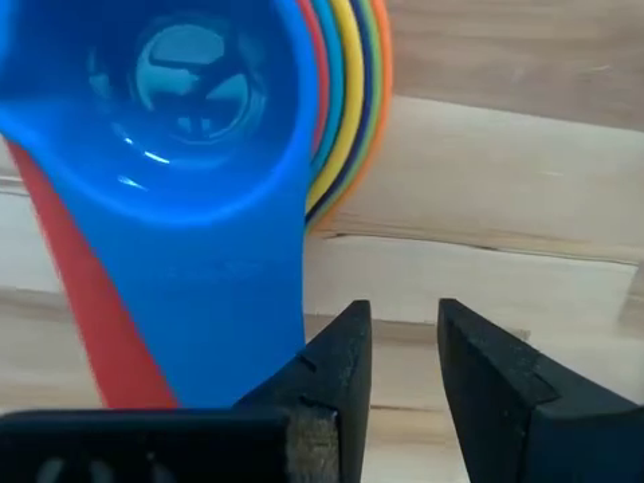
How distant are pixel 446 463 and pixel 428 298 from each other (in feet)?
0.314

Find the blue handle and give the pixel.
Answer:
(266, 307)

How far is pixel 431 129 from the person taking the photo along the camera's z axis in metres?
0.153

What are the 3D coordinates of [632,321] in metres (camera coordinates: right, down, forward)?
(0.139, 0.036, 0.180)

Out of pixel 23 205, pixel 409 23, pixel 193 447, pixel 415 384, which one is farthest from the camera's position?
pixel 415 384

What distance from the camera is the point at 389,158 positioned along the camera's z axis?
0.515ft

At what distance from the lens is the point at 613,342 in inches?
7.27

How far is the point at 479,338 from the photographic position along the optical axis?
0.079 meters

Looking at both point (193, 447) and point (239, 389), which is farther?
point (239, 389)

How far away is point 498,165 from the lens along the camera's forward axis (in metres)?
0.157

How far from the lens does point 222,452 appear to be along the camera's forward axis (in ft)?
0.118

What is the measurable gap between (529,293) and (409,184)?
7.1 centimetres

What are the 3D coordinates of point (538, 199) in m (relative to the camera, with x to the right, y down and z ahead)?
(0.084, -0.016, 0.161)

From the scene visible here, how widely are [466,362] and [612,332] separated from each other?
146 millimetres

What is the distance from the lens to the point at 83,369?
19.1 centimetres

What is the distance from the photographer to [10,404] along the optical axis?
0.648 ft

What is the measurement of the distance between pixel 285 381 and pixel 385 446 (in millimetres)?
166

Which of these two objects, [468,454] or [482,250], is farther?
[482,250]

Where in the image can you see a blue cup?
(185, 121)
